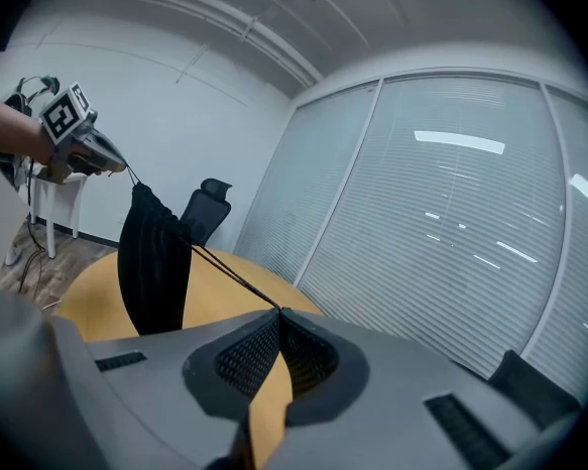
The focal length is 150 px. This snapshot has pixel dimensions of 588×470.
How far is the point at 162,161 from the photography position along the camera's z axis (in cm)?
110.5

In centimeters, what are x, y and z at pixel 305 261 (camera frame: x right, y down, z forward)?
(6.8, 16.3, 91.9)

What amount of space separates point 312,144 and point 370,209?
79.3 centimetres

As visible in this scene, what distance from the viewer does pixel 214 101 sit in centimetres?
115.8

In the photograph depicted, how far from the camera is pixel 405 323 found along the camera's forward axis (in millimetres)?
473

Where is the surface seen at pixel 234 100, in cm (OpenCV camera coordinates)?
(-62.6, -147.1, 125.6)

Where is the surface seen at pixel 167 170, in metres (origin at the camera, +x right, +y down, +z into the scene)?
(-1.242, -0.640, 1.162)

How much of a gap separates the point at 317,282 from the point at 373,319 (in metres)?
0.348

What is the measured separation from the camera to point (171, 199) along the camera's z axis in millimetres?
1269

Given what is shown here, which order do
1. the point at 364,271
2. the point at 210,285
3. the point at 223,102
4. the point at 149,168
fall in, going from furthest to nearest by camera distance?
1. the point at 223,102
2. the point at 149,168
3. the point at 364,271
4. the point at 210,285

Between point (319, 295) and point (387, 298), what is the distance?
1.166 feet

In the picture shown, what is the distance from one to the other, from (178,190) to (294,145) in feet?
4.108

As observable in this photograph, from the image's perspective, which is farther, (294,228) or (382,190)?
(294,228)

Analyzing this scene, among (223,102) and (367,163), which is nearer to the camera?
(367,163)

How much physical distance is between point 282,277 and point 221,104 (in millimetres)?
1821

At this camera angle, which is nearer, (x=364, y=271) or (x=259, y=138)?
(x=364, y=271)

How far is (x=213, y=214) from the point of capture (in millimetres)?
1182

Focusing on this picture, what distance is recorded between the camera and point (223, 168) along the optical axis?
1.437m

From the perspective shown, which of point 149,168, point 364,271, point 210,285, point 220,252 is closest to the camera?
point 210,285

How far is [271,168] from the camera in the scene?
1535mm

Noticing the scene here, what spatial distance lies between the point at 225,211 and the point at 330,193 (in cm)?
83.3

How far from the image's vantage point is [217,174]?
1.425 meters

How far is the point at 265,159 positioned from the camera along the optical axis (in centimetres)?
161.1
